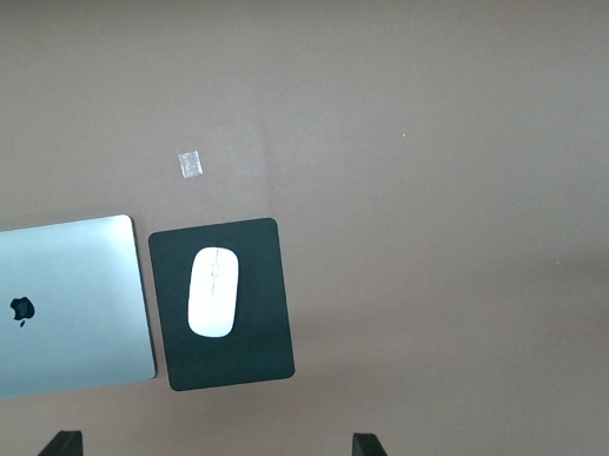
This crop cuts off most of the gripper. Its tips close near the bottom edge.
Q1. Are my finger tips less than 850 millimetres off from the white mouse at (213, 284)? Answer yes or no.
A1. Yes

